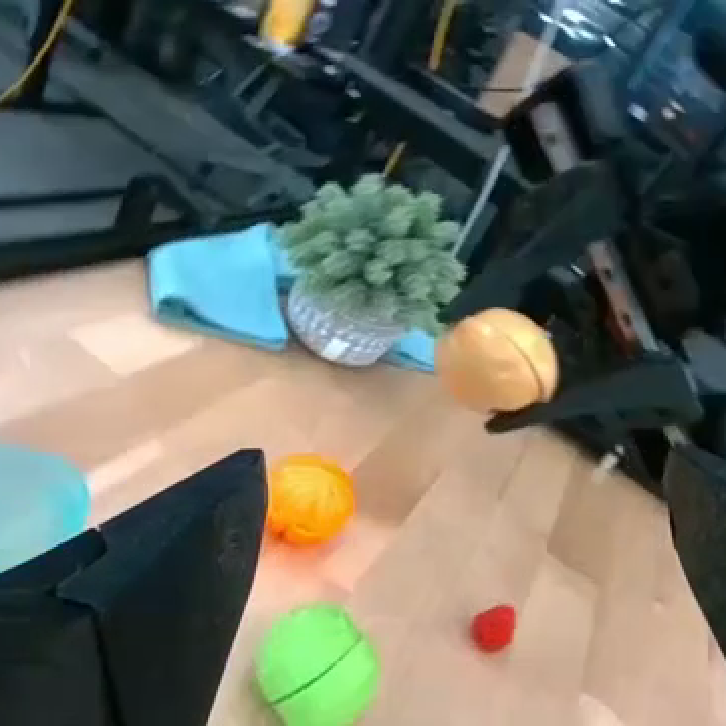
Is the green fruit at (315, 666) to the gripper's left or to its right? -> left
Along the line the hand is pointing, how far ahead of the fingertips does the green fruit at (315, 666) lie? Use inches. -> approx. 4.2 inches
